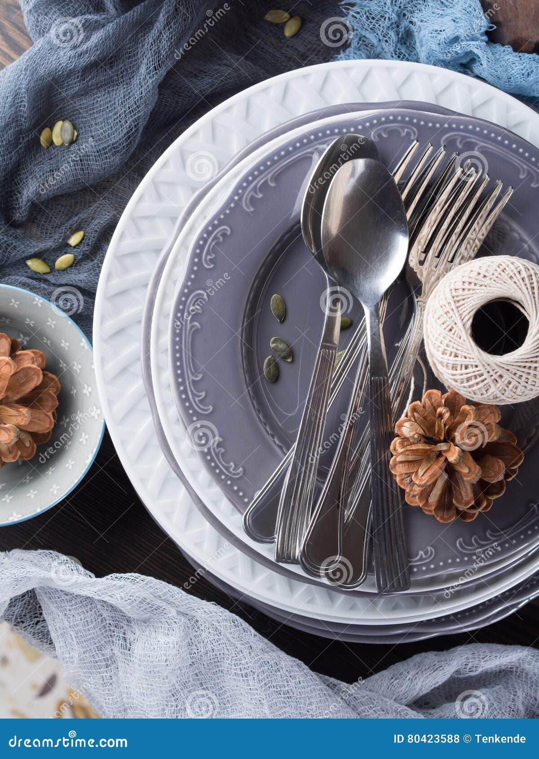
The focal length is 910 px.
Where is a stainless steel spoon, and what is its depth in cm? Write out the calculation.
Location: (367, 277)
Endpoints: (358, 161), (391, 589)
Size in pixels = sqrt((391 - 358)**2 + (589 - 161)**2) = 429 px
Actual size ~ 20.1 cm
Depth = focal length * actual size / size in pixels = 910 * 20.1 / 429 = 42.6 cm
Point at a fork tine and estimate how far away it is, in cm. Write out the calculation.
Location: (431, 221)
Endpoints: (410, 263), (457, 172)
Size in pixels = sqrt((457 - 410)**2 + (263 - 172)**2) = 102 px
Actual size ~ 4.8 cm
Depth = focal length * actual size / size in pixels = 910 * 4.8 / 102 = 42.8 cm
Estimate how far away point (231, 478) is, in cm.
43.1
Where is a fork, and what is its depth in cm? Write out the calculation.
Location: (423, 275)
Endpoints: (329, 572), (474, 171)
Size in pixels = sqrt((474 - 329)**2 + (572 - 171)**2) = 426 px
Actual size ~ 20.0 cm
Depth = focal length * actual size / size in pixels = 910 * 20.0 / 426 = 42.7 cm
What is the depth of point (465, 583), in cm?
43.2
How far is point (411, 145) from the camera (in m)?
0.42
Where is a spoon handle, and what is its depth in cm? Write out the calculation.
Location: (381, 472)
Endpoints: (374, 306), (392, 590)
Size in pixels = sqrt((392 - 374)**2 + (590 - 306)**2) = 285 px
Actual size ~ 13.5 cm
Depth = focal length * actual size / size in pixels = 910 * 13.5 / 285 = 43.1 cm
